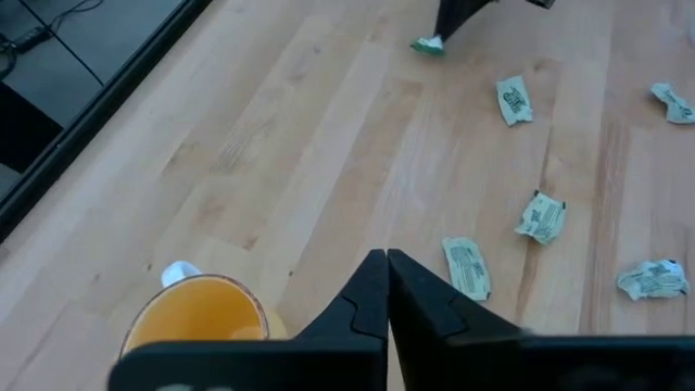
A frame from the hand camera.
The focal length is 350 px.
### If the pale green-and-white packet @ (467,266) and the orange-yellow cup were packed into a tray keeping their left-to-right order from the photo, which end would the orange-yellow cup go in, right or left?
left

### Moving the orange-yellow cup which way, right or left, would make it more off-centre in the picture?
left

### If this photo were printed as a transparency, would the pale green-and-white packet @ (467,266) appear on the right or left when viewed face-down?
left

